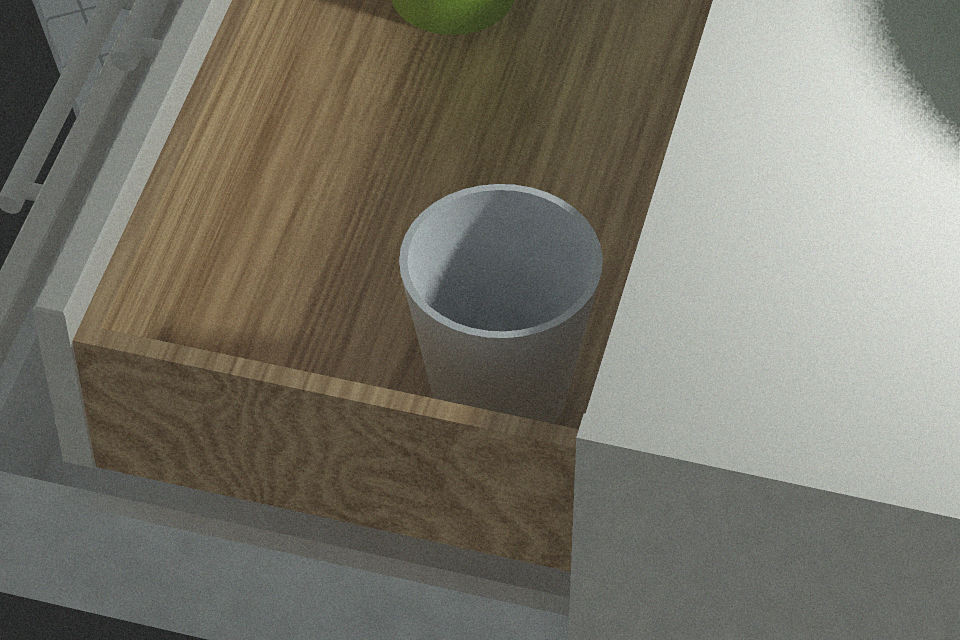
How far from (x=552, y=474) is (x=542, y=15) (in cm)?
28.8

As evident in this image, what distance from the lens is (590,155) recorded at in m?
1.118

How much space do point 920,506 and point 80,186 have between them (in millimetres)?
420

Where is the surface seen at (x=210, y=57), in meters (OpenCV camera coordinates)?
(-0.104, -0.101, 1.053)

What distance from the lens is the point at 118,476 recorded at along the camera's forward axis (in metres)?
1.144

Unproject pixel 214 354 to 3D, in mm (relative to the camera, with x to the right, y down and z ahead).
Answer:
(-93, 12, 959)

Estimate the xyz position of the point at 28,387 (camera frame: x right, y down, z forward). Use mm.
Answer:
(-182, 27, 1102)

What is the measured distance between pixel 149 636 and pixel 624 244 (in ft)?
3.918

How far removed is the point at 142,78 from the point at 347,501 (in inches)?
11.01

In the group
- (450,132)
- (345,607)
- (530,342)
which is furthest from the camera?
(450,132)

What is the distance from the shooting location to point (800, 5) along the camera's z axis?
1029 mm

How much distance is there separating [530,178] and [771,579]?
0.802 feet

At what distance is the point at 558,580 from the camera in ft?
3.642

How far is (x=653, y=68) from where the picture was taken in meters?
1.150

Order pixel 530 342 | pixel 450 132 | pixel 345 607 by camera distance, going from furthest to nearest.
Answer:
pixel 450 132 → pixel 345 607 → pixel 530 342

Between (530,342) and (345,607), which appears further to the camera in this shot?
(345,607)

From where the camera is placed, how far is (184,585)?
1069 millimetres

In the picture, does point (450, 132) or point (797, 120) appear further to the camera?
point (450, 132)

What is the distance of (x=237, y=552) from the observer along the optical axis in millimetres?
1041

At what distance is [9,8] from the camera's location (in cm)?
266.2

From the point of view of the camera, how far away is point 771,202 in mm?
965

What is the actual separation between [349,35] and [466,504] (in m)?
0.269
